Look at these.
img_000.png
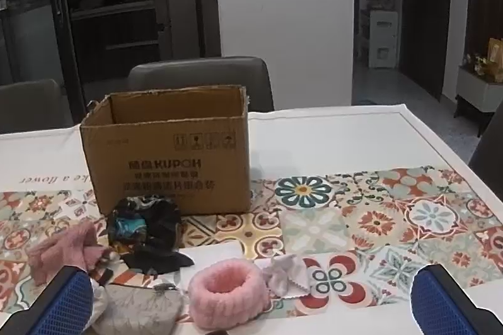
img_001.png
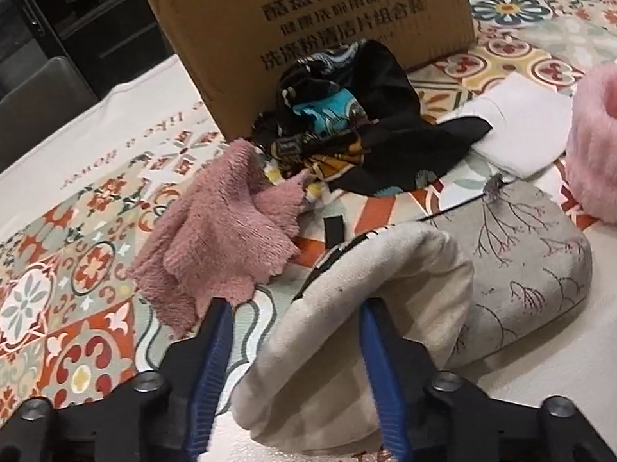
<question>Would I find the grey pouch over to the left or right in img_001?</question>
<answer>Right</answer>
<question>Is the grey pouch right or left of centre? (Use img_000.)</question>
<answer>Left</answer>
